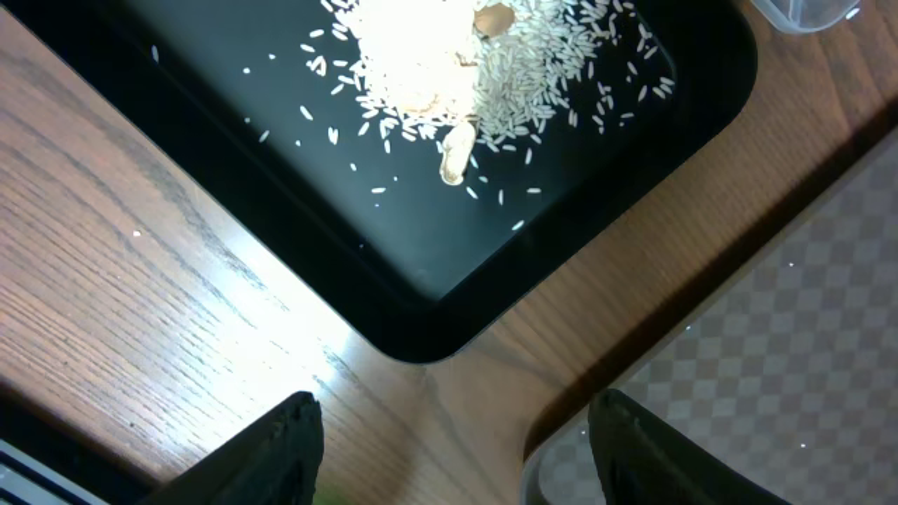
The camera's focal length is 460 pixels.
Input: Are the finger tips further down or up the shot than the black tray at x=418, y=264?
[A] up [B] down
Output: B
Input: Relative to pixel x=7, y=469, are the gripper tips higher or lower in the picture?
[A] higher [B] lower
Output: A
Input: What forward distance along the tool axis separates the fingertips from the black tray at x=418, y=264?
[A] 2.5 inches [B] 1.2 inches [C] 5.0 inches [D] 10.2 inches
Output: C
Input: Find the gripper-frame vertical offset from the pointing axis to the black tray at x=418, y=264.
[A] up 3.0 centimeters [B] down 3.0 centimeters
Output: B
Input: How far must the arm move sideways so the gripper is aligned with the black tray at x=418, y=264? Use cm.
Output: left 1.6 centimeters
